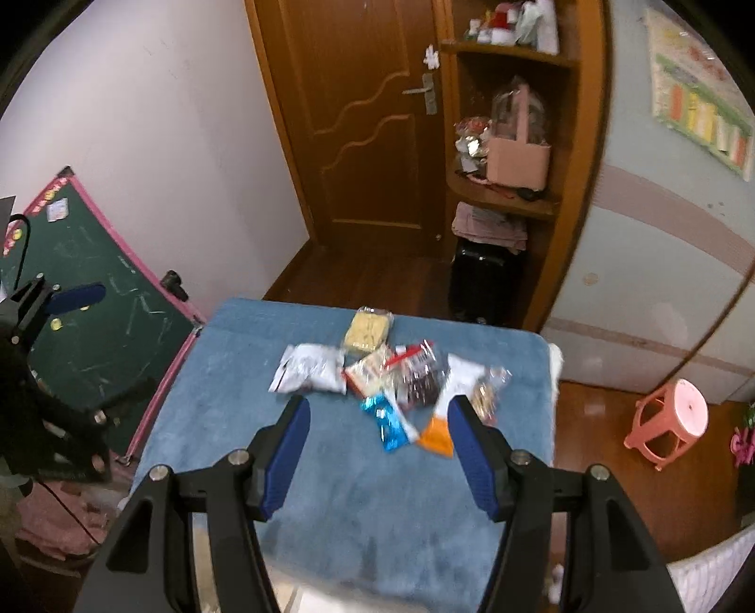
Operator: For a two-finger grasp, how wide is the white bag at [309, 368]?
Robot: 7.1 cm
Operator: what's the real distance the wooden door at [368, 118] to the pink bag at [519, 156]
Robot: 78.0 cm
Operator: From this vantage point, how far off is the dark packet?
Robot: 39.5 cm
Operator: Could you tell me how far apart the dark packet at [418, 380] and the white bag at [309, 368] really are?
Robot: 15.6 cm
